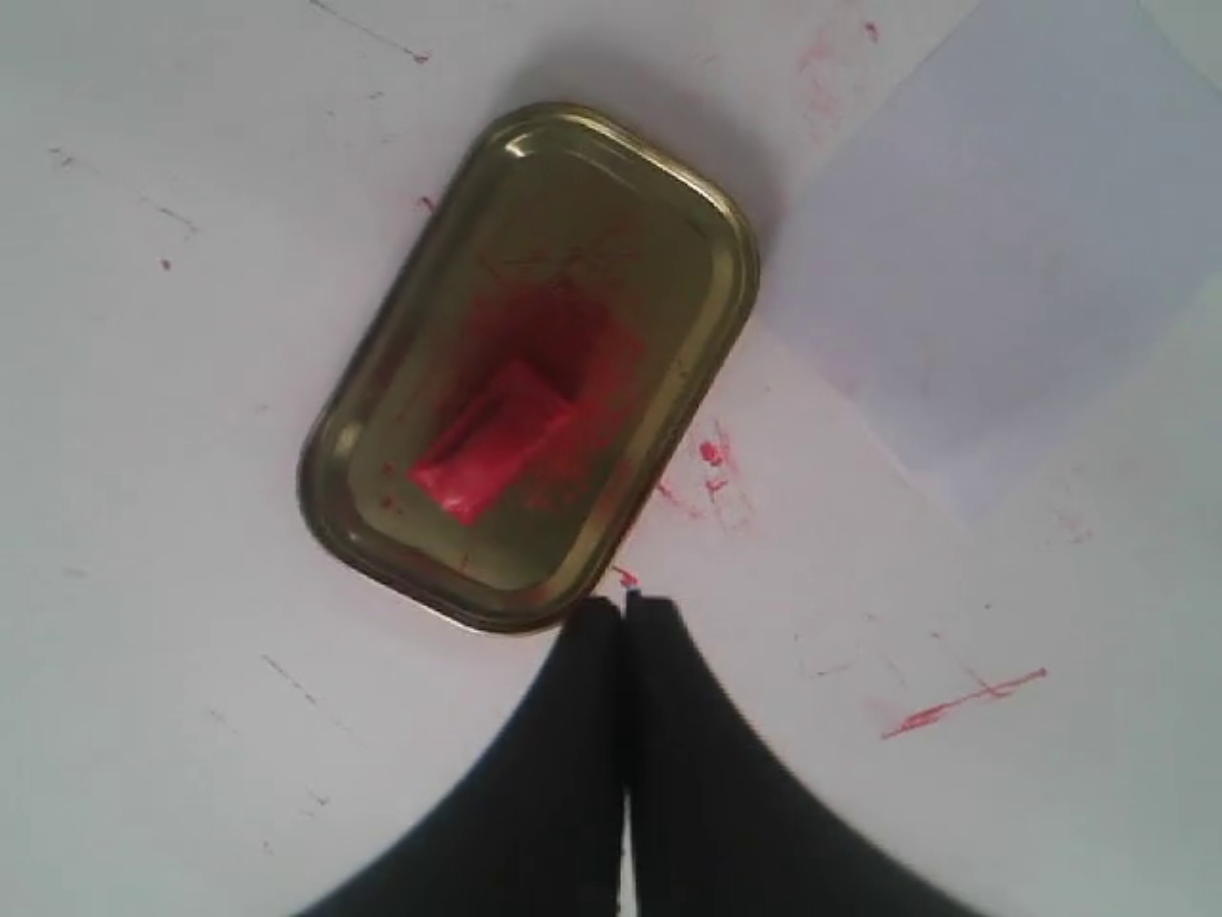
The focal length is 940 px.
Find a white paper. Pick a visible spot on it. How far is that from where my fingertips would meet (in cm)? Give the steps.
Where the fingertips would meet: at (621, 666), depth ≈ 12.0 cm
White paper: at (1016, 228), depth ≈ 26.9 cm
Ahead = object depth - fingertip depth = 26.9 - 12.0 = 14.9 cm
Right of the fingertips ≈ 11.4 cm
Down from the fingertips ≈ -8.5 cm
Straight-line distance = √(ahead² + right² + down²) = √(14.9² + 11.4² + (-8.5)²) = 20.6 cm
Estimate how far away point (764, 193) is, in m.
0.262
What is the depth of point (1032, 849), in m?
0.277
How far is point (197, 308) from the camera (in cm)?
24.7
